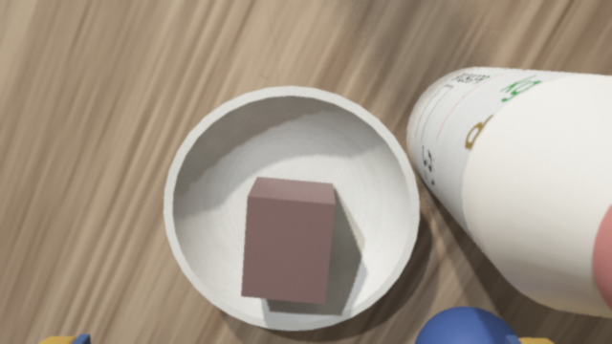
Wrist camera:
- What is the depth value of the block seen at x=288, y=240, in inches? A rough figure will do.
- 6 inches
- Would the spot at pixel x=556, y=49 be farther from the viewpoint than the bottle seen at x=526, y=176? (yes/no)
- yes
- How far do you reckon the spot at pixel x=229, y=304 is from the bowl seen at x=297, y=152, in inches? A rough figure will do.
- 2 inches
- what depth is the bowl seen at x=297, y=152 at
[inches] A rough figure will do.
- 7 inches
- From where this photo was taken, how far away is the spot at pixel x=406, y=328, in inches? A rough figure will do.
- 8 inches
